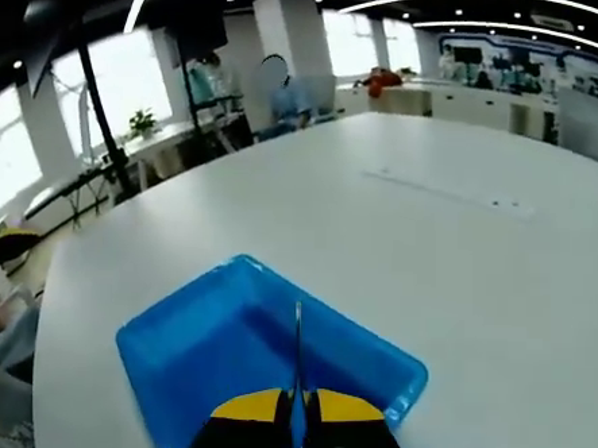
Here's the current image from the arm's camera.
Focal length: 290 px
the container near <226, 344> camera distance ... 8.1 in
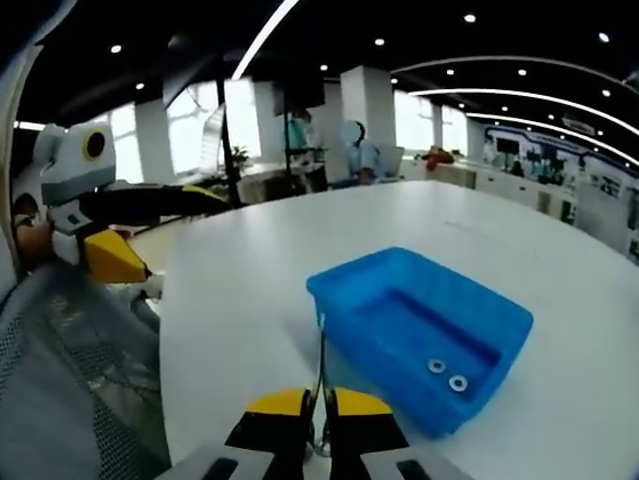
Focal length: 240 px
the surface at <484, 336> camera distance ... 6.6 in
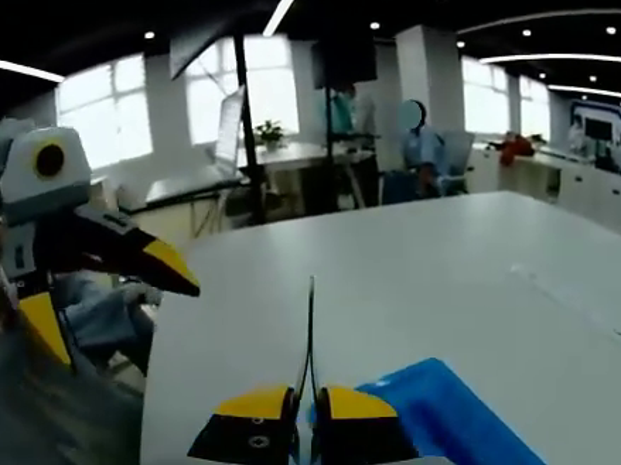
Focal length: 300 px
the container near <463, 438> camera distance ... 7.0 in
